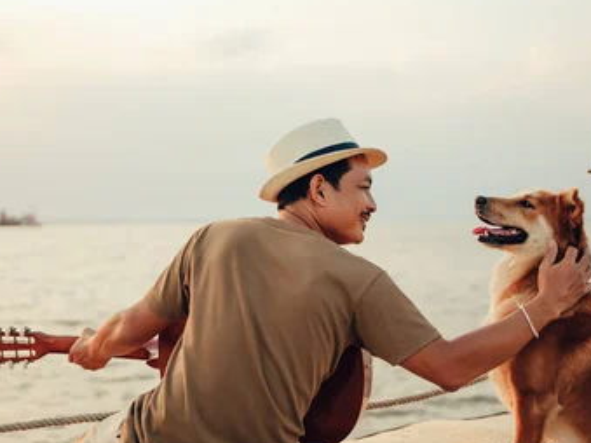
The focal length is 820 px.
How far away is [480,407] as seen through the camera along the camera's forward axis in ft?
38.9

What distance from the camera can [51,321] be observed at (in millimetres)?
24266

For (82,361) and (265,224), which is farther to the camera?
(82,361)

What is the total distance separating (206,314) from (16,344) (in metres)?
1.38

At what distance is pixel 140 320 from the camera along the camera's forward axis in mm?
3229

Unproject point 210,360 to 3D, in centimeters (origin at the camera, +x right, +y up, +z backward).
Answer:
(-30, -49, -288)

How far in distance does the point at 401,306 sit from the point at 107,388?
1286 cm

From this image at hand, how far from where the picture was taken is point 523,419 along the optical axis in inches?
130

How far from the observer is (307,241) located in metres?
2.85

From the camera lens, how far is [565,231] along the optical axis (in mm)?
3486

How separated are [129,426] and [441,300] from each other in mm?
26958

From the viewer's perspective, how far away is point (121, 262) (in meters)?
57.6

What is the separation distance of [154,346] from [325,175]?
136 centimetres

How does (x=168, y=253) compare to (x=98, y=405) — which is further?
(x=168, y=253)

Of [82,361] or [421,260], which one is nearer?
[82,361]

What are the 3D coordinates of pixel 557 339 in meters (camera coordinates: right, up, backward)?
(1.07, -0.48, -3.31)

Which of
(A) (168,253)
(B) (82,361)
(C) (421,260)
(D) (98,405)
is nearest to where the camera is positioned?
(B) (82,361)

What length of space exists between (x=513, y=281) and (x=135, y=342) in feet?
5.50

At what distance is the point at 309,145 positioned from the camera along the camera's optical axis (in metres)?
3.08

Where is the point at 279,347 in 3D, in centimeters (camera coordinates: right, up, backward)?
(-5, -44, -284)

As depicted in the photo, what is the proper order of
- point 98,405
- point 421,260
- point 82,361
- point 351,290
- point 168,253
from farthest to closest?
1. point 168,253
2. point 421,260
3. point 98,405
4. point 82,361
5. point 351,290

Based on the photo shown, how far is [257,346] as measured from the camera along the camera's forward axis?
2837mm

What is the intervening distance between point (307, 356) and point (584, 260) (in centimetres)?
128
